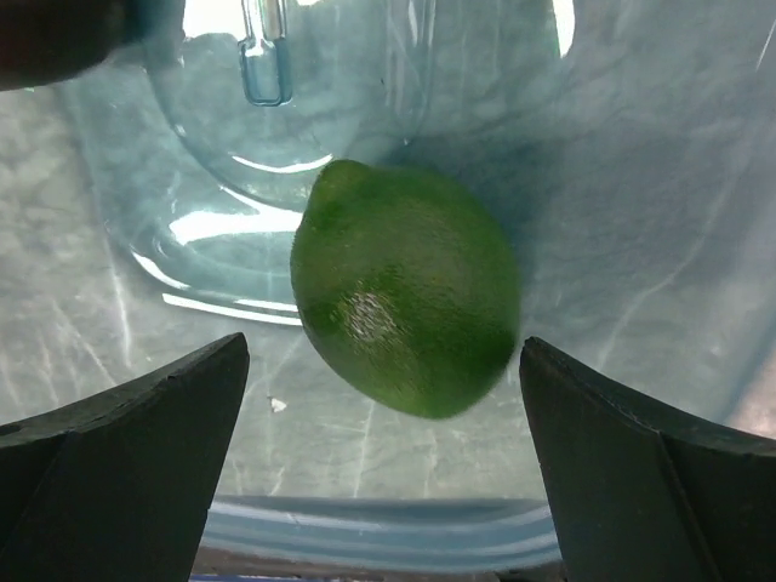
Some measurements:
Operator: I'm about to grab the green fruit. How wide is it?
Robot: about 6.5 centimeters
